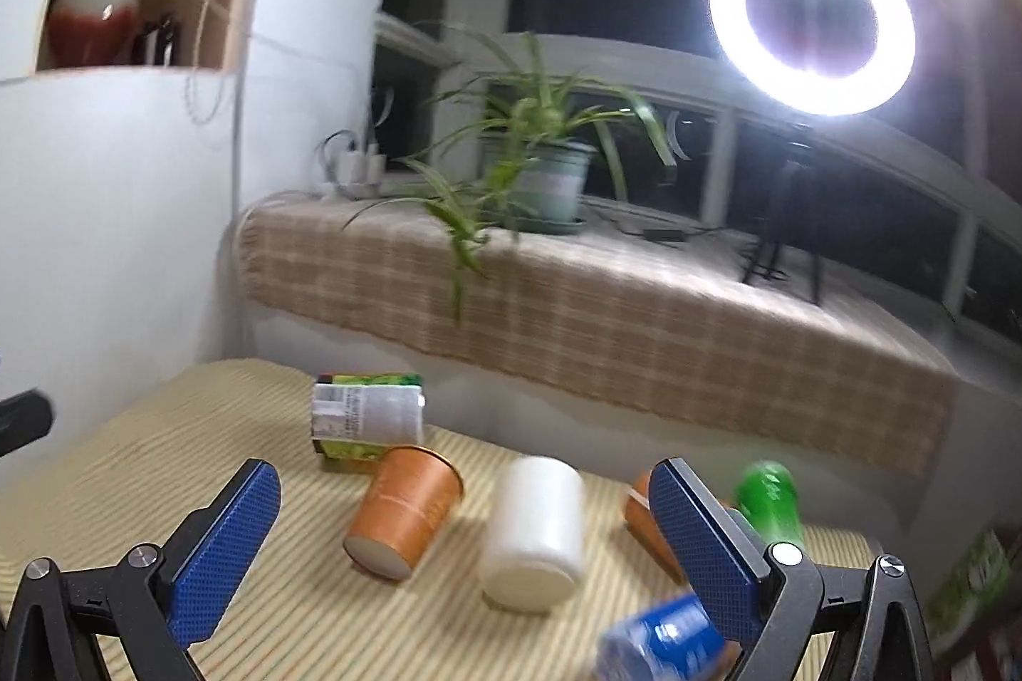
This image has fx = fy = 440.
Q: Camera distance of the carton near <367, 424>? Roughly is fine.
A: 0.36 metres.
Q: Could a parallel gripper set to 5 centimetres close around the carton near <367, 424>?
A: No.
